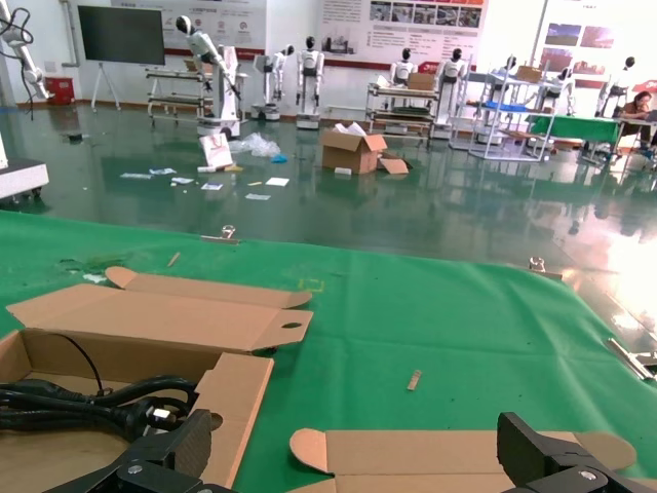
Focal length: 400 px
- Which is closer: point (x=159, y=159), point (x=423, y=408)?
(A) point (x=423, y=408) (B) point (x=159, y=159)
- A
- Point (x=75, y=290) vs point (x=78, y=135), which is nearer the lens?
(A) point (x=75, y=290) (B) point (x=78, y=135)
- A
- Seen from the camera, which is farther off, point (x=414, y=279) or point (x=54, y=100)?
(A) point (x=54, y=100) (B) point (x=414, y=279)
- A
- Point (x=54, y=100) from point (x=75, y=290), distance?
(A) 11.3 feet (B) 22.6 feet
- B
